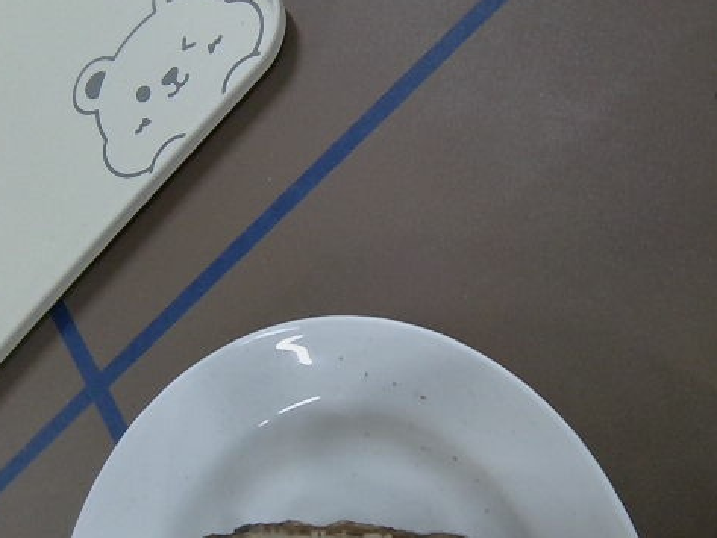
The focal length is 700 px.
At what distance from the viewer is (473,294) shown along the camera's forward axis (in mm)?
270

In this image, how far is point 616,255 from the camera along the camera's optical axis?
0.821ft

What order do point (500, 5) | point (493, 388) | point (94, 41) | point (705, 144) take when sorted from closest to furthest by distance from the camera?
point (493, 388) → point (705, 144) → point (500, 5) → point (94, 41)

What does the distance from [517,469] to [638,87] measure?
15.2 cm

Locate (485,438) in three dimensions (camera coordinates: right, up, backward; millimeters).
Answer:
(42, -56, -227)

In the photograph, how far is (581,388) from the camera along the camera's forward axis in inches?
9.51

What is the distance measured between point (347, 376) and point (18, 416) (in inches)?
8.03

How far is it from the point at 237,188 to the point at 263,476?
0.140 m

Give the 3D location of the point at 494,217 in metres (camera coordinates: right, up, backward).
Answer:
(0.054, 0.020, -0.276)

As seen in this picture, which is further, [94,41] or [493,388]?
[94,41]

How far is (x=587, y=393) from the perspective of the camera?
24.0 centimetres

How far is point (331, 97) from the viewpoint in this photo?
13.06 inches

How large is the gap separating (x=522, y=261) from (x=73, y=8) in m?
0.330

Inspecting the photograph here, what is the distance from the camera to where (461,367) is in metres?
0.229

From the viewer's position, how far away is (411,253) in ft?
0.945

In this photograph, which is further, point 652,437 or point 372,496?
point 372,496

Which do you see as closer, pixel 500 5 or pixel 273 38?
pixel 500 5

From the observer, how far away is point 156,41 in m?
0.394

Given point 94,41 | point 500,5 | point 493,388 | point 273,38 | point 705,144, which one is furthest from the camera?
point 94,41

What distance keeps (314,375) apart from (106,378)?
136 millimetres

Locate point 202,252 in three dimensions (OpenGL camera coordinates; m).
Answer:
(-0.074, 0.008, -0.339)

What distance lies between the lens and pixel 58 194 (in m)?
0.393

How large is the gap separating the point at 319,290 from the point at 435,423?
0.089m
